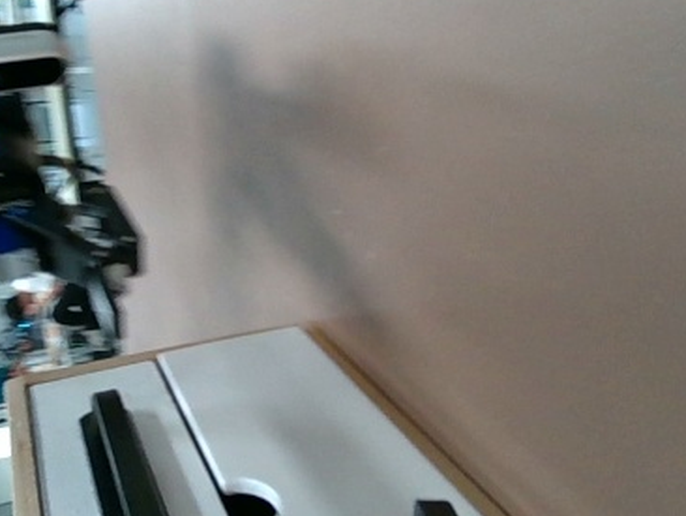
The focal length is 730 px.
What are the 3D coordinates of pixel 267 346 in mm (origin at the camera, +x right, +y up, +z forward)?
(-51, -58, 477)

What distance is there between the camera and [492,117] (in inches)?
11.52

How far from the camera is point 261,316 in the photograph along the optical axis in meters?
0.610

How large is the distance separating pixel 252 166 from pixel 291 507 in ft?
1.025

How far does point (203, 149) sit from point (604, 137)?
1.679ft

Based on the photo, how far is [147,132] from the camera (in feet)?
3.124

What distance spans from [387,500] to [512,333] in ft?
0.325

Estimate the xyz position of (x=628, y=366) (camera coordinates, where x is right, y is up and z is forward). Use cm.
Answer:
(9.2, -3.5, 24.9)

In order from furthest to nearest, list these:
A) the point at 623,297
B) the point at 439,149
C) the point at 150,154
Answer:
the point at 150,154, the point at 439,149, the point at 623,297

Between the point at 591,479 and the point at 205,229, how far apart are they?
0.532 metres

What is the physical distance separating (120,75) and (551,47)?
935 millimetres

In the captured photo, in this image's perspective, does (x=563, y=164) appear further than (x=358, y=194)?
No

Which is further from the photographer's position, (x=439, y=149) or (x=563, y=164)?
(x=439, y=149)

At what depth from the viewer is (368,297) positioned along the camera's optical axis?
16.61 inches

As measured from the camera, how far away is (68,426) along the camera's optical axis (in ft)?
1.213

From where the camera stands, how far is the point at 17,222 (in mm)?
419

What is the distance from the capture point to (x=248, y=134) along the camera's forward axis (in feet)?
1.860

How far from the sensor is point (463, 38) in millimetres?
301

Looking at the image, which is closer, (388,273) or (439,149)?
(439,149)

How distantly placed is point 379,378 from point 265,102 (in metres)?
0.218

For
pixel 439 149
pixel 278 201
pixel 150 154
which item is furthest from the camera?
pixel 150 154

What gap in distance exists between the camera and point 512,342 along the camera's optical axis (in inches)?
12.02

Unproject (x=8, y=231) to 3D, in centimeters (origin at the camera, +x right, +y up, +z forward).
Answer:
(-20.4, 1.6, 42.1)
